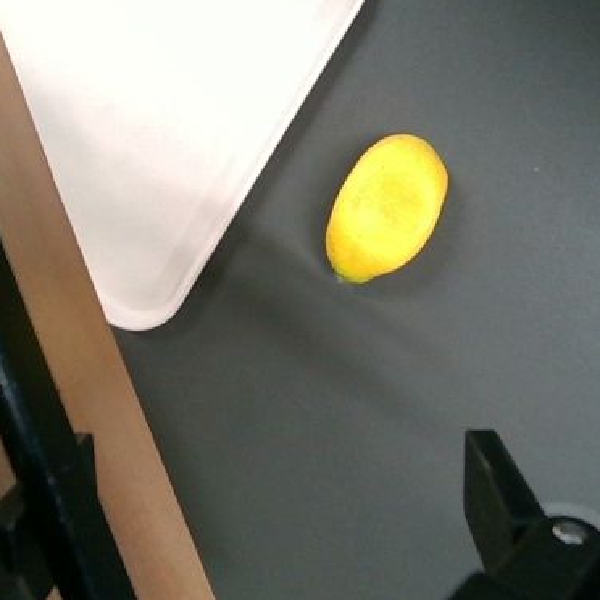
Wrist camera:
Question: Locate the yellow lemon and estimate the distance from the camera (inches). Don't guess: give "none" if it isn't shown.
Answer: [386, 207], 12.6 inches

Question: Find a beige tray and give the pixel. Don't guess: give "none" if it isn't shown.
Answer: [115, 34]

